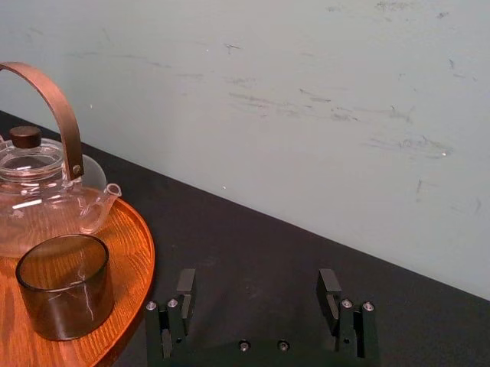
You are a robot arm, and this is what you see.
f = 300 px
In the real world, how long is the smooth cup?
3 inches
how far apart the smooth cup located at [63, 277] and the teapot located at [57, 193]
3 inches
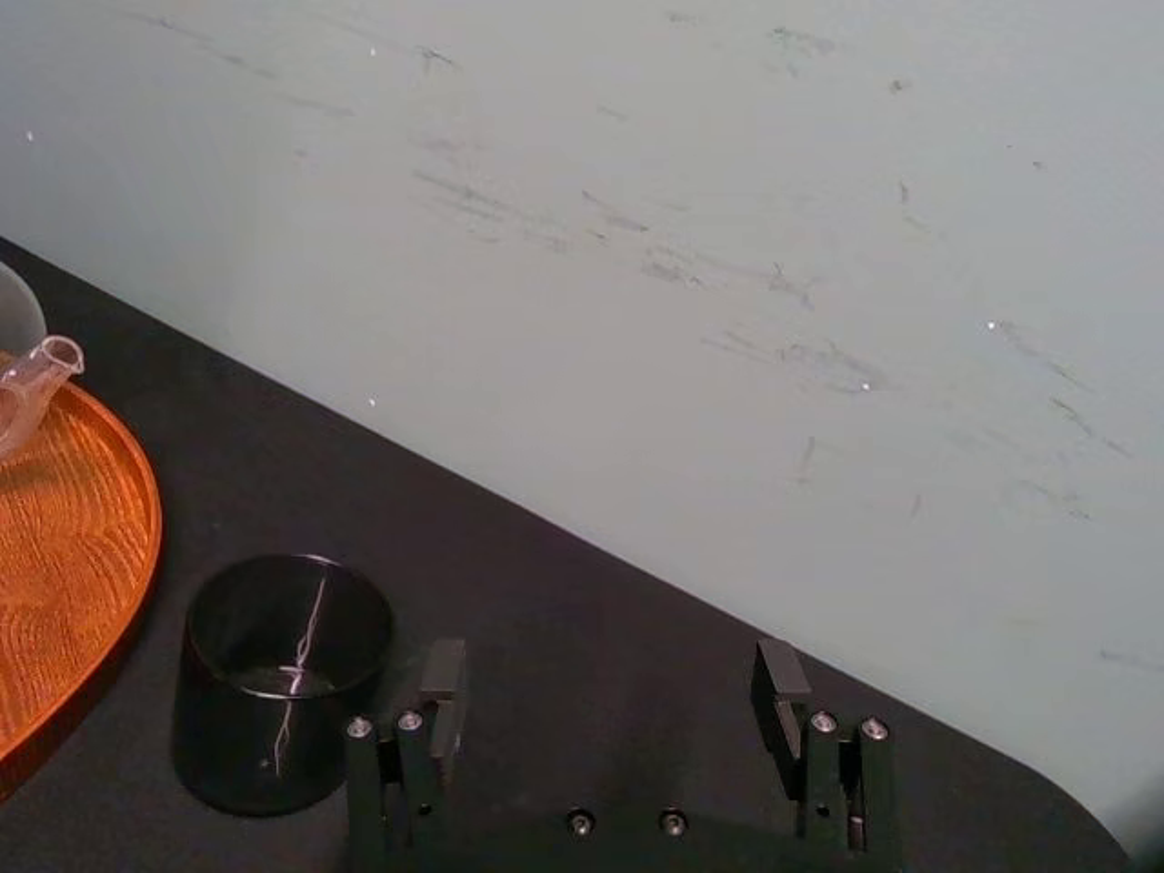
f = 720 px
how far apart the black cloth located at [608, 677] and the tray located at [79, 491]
10 inches
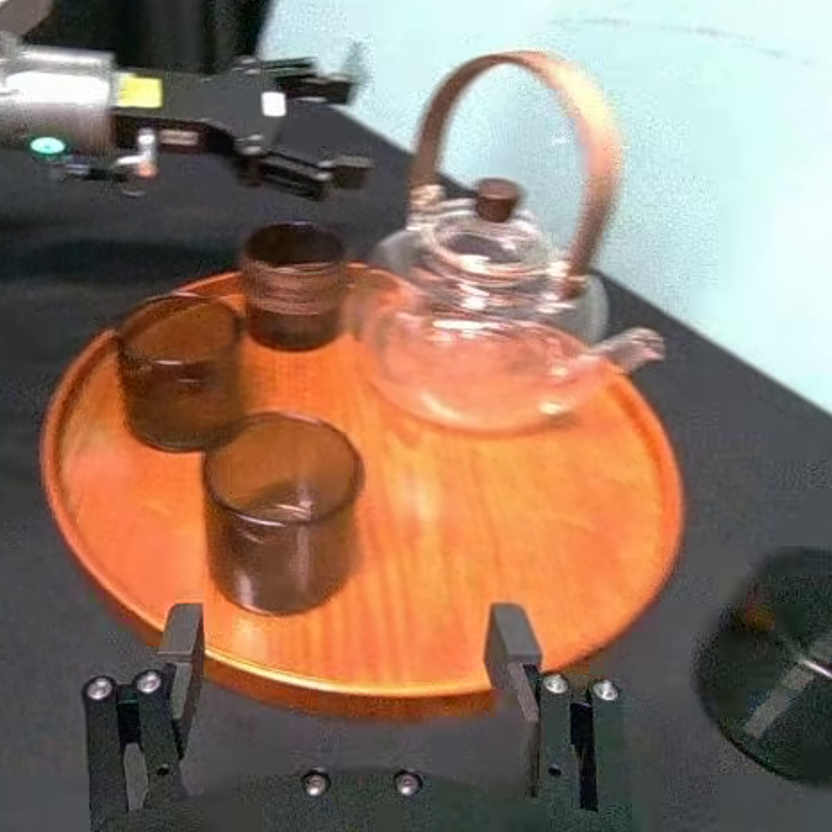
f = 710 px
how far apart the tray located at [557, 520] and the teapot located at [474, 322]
4 inches
